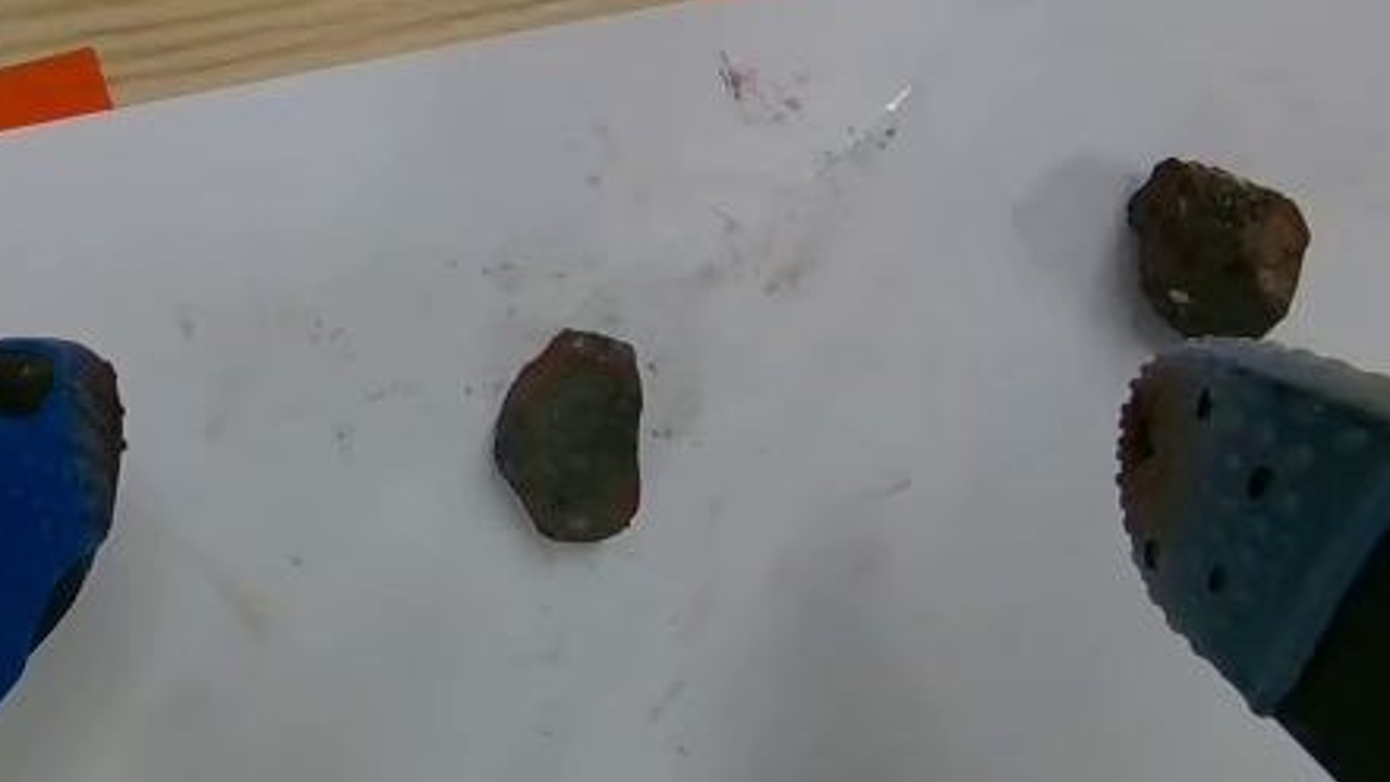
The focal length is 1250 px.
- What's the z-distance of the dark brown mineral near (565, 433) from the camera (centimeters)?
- Roughly 16.4 cm.
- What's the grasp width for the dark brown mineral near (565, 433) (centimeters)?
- 1.9 cm or so.
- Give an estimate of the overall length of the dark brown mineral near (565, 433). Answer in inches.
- Around 1.1 in long.
